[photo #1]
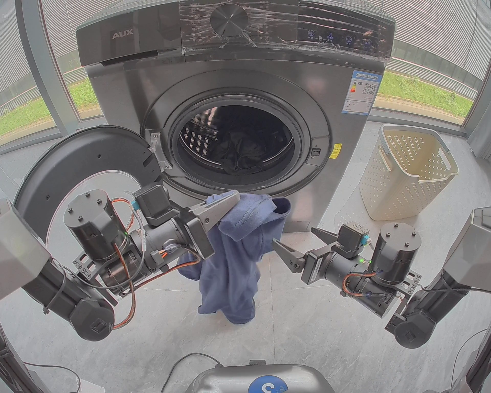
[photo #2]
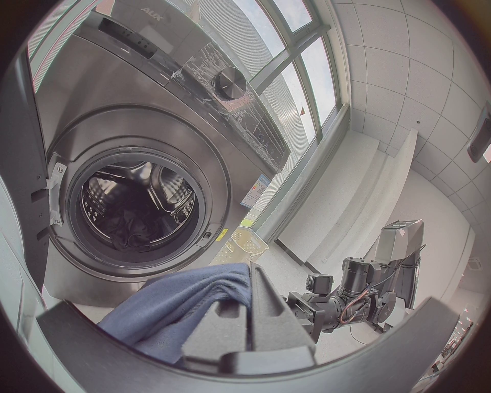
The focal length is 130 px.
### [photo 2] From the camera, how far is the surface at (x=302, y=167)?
196 centimetres

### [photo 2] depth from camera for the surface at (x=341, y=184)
207 centimetres

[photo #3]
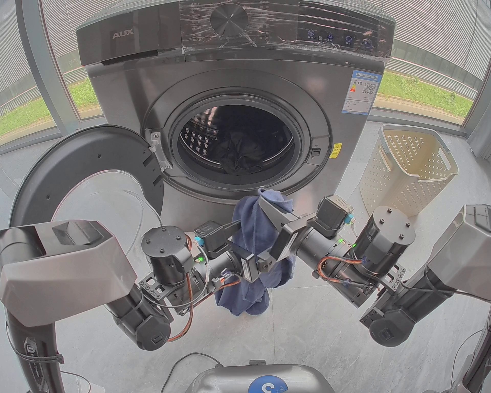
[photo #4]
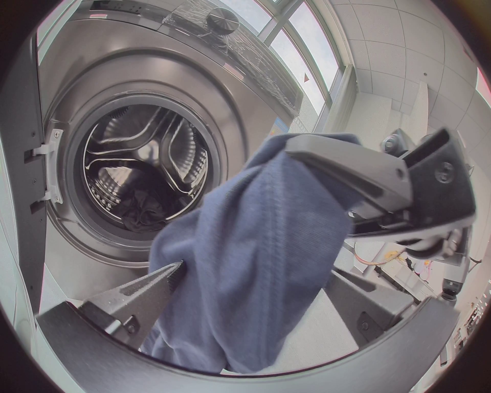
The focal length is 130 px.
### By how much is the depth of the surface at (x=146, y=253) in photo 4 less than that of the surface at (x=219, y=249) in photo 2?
19 centimetres

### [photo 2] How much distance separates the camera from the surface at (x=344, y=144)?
214 centimetres

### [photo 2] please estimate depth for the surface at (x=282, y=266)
164 centimetres

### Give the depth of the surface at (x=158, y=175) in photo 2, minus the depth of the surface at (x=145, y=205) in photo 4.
14 centimetres

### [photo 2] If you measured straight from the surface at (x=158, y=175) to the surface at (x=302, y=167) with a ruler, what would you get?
198 centimetres

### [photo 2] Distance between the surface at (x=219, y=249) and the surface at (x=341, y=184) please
248 centimetres

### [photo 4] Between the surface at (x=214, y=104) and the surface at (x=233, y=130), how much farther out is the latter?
5 centimetres

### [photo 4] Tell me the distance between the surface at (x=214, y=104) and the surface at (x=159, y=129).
30 centimetres

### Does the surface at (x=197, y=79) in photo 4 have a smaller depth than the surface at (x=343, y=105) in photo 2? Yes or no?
yes

